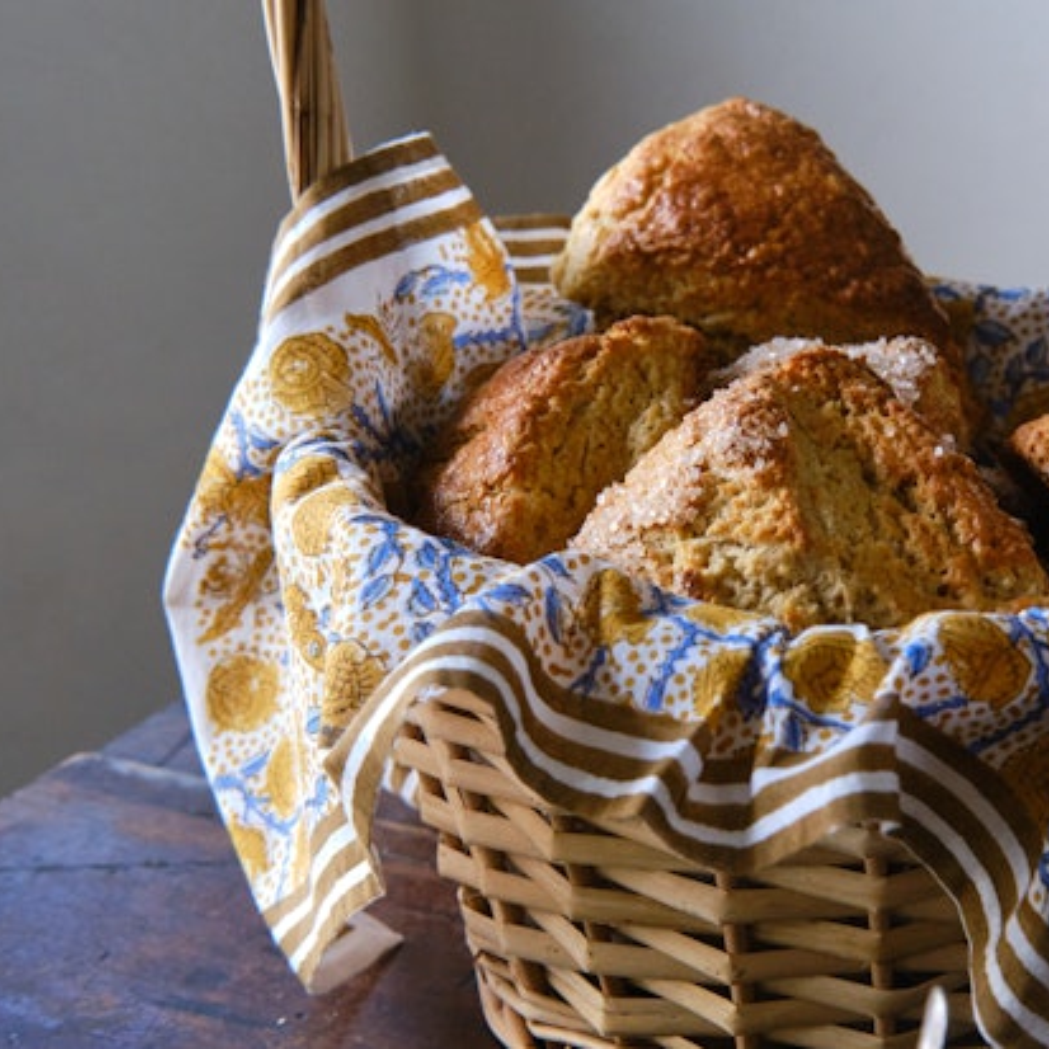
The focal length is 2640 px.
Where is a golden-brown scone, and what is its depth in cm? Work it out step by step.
Location: (814, 506)
Opposite edges: (605, 491), (1027, 537)
Apparent size = √((1027 - 605)² + (537 - 491)²) = 424 px
Real size ≈ 8.5 cm
Distance = focal length × real size / apparent size = 2640 × 8.5 / 424 = 52.9 cm
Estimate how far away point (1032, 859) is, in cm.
46.7
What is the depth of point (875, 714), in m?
0.458
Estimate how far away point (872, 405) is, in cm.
55.3
